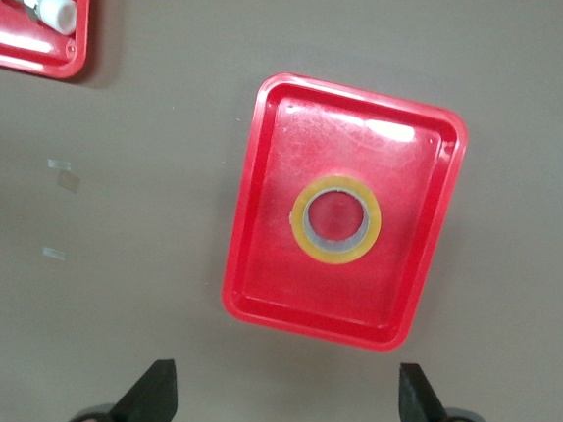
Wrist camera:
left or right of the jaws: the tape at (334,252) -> I'm going with right.
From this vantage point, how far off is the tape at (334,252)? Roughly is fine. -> It's about 0.48 meters away.
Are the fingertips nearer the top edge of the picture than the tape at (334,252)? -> No.
